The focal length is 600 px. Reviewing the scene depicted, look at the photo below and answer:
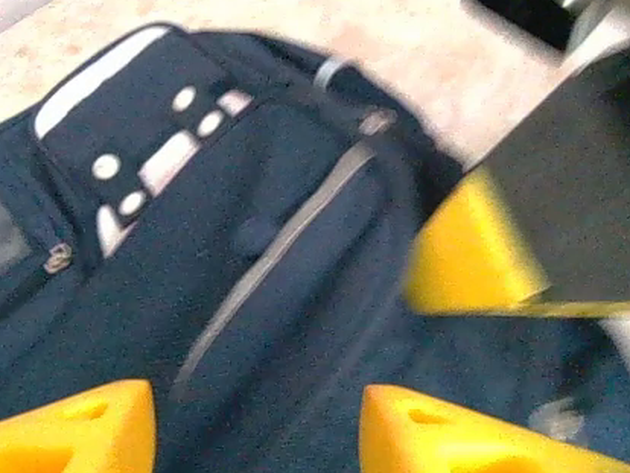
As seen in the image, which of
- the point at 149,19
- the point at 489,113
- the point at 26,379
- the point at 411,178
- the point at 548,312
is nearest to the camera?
the point at 548,312

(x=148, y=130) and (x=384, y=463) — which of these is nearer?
(x=384, y=463)

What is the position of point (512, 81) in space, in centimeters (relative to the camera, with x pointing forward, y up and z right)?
(48.8, 12.4, 15.7)

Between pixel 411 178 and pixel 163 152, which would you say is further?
pixel 163 152

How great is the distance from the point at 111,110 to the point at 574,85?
0.283m

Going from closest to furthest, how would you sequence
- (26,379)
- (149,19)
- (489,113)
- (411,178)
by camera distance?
(411,178) < (26,379) < (489,113) < (149,19)

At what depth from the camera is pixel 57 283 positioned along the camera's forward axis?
0.308 metres

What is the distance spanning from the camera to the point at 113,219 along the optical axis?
0.320m

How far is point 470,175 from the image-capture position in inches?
6.00

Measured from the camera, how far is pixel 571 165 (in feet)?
0.479

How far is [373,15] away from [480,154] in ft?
0.610

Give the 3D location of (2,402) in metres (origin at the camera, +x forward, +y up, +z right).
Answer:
(0.265, -0.076, -0.143)

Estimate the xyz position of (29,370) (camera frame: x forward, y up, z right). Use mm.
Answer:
(269, -62, -132)

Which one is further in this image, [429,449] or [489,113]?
[489,113]

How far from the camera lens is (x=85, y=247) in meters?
0.318

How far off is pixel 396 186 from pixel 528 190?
4.4cm

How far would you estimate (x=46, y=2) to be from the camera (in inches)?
22.50

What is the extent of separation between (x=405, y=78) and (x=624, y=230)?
37.3 centimetres

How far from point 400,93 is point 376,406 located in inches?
16.54

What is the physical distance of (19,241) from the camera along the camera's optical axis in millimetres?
324

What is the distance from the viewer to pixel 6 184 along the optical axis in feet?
1.131

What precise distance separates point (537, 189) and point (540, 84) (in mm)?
378

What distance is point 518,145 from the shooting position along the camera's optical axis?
150 mm
